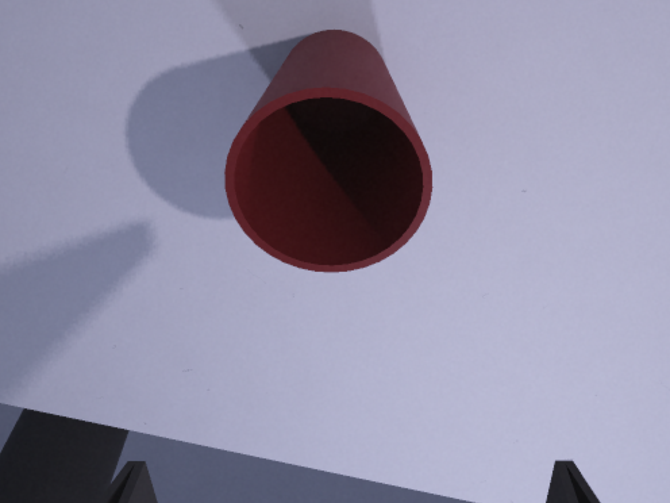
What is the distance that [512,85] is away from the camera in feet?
0.952

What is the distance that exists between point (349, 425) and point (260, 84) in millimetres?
217

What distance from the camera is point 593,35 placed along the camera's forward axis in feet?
0.911

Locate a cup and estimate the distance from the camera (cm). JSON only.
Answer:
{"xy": [330, 160], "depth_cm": 28.2}

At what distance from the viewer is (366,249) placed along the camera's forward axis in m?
0.234

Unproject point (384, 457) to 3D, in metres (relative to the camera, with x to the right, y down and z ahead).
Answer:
(0.032, 0.133, 0.428)

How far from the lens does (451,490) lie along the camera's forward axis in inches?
17.53

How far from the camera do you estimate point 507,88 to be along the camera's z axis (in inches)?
11.46

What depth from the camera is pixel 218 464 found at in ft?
6.155

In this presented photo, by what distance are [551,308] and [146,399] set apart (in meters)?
0.239

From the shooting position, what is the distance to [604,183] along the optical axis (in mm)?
315

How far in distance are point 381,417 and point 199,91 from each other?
8.68 inches

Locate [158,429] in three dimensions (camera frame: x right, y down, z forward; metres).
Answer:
(-0.108, 0.109, 0.416)

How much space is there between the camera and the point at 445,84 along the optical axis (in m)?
0.291
